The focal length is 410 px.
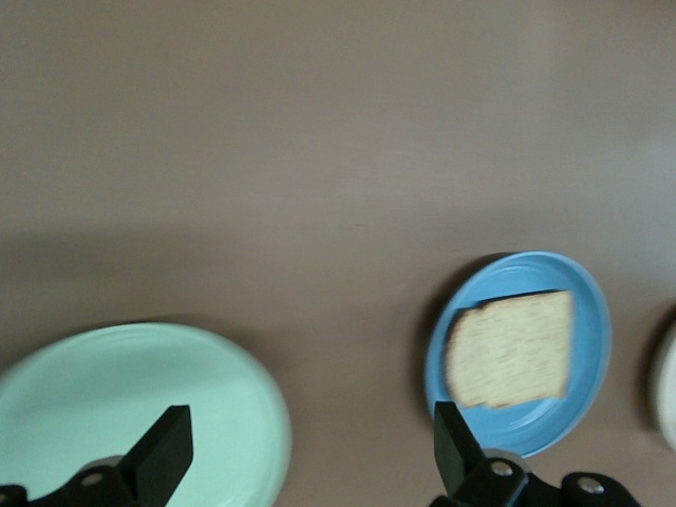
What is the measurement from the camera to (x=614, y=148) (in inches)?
16.15

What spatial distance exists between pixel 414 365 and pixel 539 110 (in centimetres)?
26.3

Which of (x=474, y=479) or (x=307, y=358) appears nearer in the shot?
(x=474, y=479)

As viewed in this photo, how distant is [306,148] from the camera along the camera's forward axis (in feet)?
1.042

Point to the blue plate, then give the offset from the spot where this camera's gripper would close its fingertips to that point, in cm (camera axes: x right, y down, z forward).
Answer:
(590, 317), offset (25.8, -0.3, 23.8)

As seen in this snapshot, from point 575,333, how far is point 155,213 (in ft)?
1.311

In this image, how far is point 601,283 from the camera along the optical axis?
1.400 ft

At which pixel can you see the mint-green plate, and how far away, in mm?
[138,400], 293 mm

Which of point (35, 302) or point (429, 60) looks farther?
point (429, 60)

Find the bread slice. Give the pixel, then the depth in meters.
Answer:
(511, 349), 0.383 meters

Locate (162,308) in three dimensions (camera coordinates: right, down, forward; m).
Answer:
(-0.131, 0.037, 0.299)

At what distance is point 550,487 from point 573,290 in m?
0.341

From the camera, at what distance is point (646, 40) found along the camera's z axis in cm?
40.6

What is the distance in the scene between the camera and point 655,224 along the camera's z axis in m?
0.440

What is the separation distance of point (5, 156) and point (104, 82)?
3.05 inches

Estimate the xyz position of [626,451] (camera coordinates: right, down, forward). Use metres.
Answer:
(0.331, 0.224, 0.471)

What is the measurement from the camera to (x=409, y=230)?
353 millimetres

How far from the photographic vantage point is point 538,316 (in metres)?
0.388

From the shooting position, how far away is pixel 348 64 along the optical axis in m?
0.320

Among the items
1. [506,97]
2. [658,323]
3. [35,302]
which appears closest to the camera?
[35,302]
